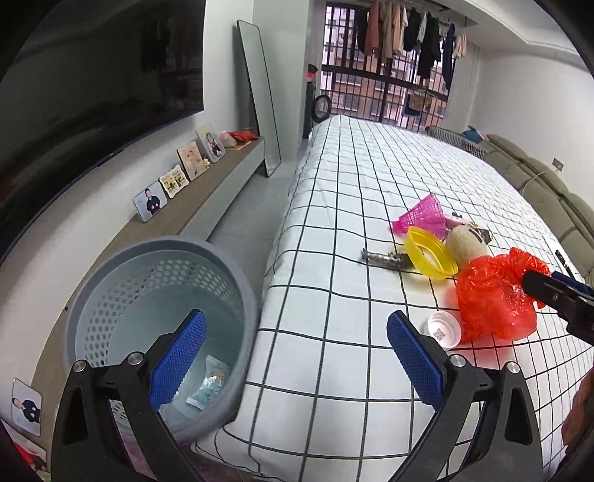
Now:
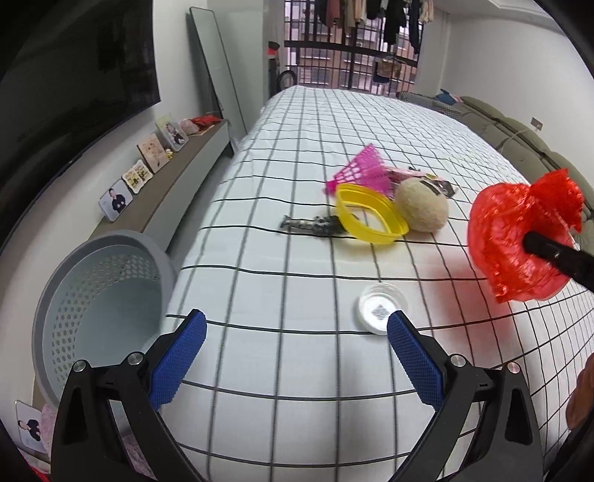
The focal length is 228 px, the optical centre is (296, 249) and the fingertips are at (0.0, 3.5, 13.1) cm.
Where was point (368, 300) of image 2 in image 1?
[430, 324]
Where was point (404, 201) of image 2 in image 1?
[456, 246]
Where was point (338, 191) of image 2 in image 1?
[409, 233]
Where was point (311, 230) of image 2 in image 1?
[386, 263]
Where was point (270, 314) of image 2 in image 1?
[360, 332]
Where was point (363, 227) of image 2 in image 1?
[429, 265]
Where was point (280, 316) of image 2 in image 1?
[368, 333]
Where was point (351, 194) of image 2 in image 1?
[414, 235]
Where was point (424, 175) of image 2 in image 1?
[468, 223]
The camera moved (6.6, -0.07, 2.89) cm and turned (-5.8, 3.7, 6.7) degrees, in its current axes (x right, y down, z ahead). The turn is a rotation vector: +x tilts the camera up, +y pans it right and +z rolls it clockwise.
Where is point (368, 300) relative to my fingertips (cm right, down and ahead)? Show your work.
Match in image 1: (430, 324)
Lens distortion: too large to triangulate
Estimated depth ≈ 16.2 cm
Right of the camera ≈ 5.4 cm
Down from the camera ≈ 3.8 cm
From the fingertips = (right, down, depth) - fingertips = (5.4, 3.8, 16.2) - (0.0, 3.5, 13.1) = (5.4, 0.3, 3.1) cm
Between the fingers? no
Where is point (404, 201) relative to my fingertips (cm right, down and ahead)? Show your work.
Match in image 1: (456, 246)
Lens distortion: too large to triangulate
Estimated depth ≈ 19.9 cm
Right of the camera ≈ 10.4 cm
Down from the camera ≈ -4.6 cm
From the fingertips = (right, down, depth) - fingertips = (10.4, -4.6, 19.9) - (0.0, 3.5, 13.1) = (10.4, -8.1, 6.8) cm
Between the fingers? no
